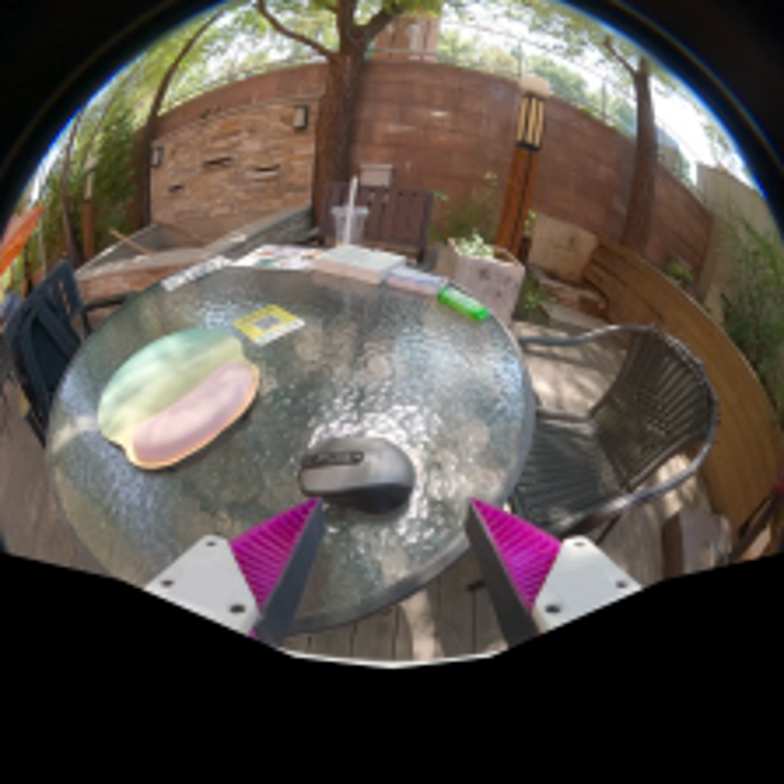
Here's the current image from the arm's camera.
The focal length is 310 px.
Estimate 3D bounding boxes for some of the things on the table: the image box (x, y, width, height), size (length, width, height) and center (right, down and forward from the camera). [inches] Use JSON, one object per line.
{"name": "black computer mouse", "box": [298, 438, 118, 76], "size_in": [3.5, 2.0, 1.3], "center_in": [-1.1, 2.6, 9.2]}

